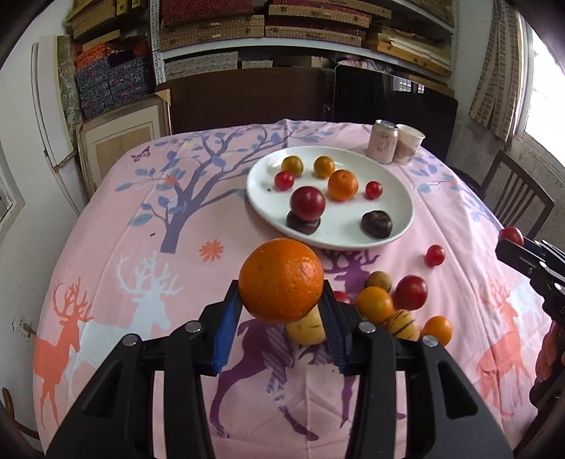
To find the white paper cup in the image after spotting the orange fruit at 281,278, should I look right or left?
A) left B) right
B)
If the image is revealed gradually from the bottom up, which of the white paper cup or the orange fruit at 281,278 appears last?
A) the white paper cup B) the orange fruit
A)
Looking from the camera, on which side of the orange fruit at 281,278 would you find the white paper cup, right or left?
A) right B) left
A)
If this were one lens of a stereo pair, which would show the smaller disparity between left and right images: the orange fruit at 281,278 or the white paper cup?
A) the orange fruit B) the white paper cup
B)
